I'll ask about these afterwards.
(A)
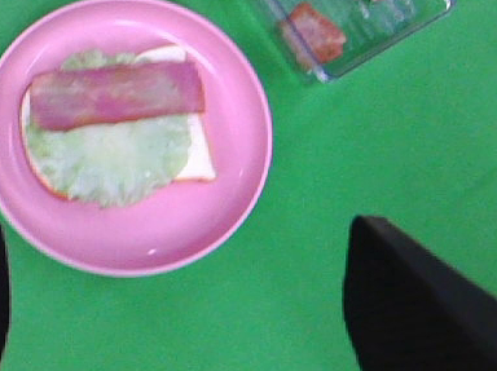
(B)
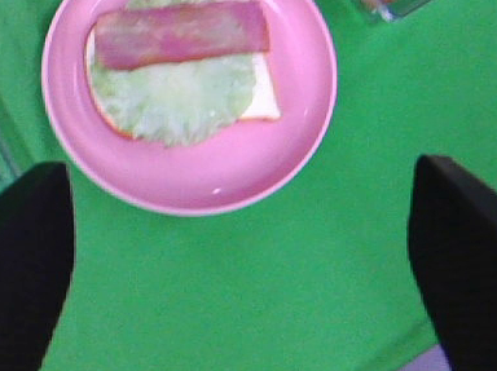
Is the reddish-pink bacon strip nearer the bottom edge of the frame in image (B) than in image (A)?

no

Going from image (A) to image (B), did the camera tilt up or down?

down

